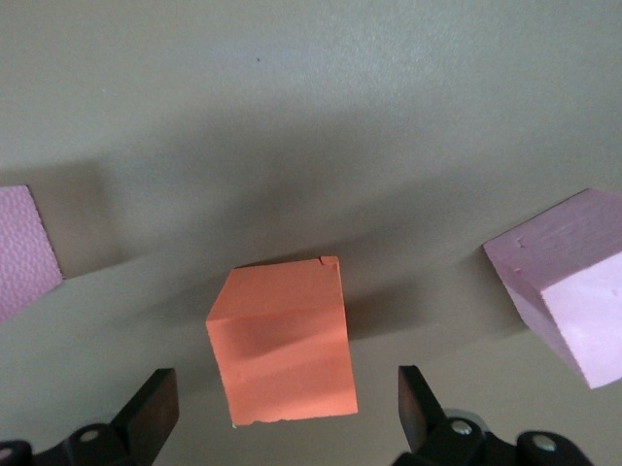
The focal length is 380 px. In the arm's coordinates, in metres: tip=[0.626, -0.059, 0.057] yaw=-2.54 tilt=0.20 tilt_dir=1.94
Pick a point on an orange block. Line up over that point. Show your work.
Orange block: pixel (277, 330)
Going straight down, the gripper lands at: (289, 361)
Error right in the picture ≈ -0.005 m
Error up in the picture ≈ 0.016 m
Picture right, in the arm's axes = (cos(yaw), sin(yaw)) = (cos(-2.54), sin(-2.54)) = (-0.824, -0.566)
Picture up, in the arm's axes = (-sin(yaw), cos(yaw)) = (0.566, -0.824)
Move = error right × picture right + error up × picture up = -0.005 × (-0.824, -0.566) + 0.016 × (0.566, -0.824) = (0.013, -0.010) m
Target = tip + move = (0.626, -0.059) + (0.013, -0.010) = (0.639, -0.069) m
Distance to move = √(0.013² + (-0.010)²) = 0.016 m
Lined up already (within 0.02 m)? 0.016 < 0.02, so yes
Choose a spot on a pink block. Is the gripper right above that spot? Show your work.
Pink block: pixel (29, 266)
Going straight down, the gripper lands at: (289, 361)
Error right in the picture ≈ -0.143 m
Error up in the picture ≈ 0.030 m
Picture right, in the arm's axes = (cos(yaw), sin(yaw)) = (cos(-2.54), sin(-2.54)) = (-0.824, -0.566)
Picture up, in the arm's axes = (-sin(yaw), cos(yaw)) = (0.566, -0.824)
Move = error right × picture right + error up × picture up = -0.143 × (-0.824, -0.566) + 0.030 × (0.566, -0.824) = (0.135, 0.056) m
Target = tip + move = (0.626, -0.059) + (0.135, 0.056) = (0.761, -0.003) m
Distance to move = √(0.135² + 0.056²) = 0.146 m
Lined up (within 0.02 m)? 0.146 ≥ 0.02, so no
